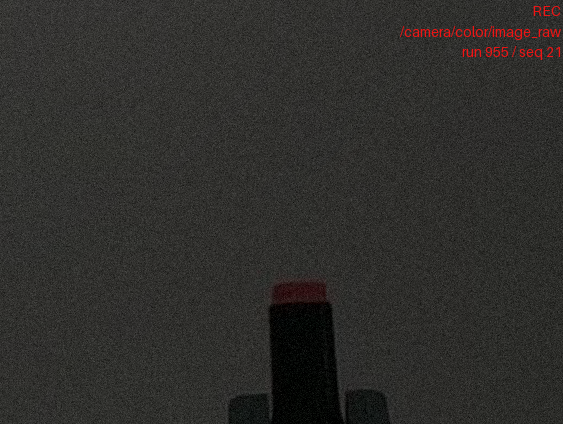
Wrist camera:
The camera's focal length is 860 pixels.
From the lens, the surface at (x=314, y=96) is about 16.8 inches away.
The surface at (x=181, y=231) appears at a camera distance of 18.5 inches.
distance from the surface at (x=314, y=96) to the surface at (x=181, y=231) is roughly 4.2 inches
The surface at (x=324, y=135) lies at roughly 16.8 inches from the camera.
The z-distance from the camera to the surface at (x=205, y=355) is 18.5 inches.
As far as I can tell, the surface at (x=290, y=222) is 17.3 inches from the camera.
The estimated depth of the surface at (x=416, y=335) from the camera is 16.3 inches.
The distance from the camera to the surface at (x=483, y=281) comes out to 15.6 inches.
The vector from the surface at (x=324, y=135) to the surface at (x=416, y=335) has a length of 4.2 inches.
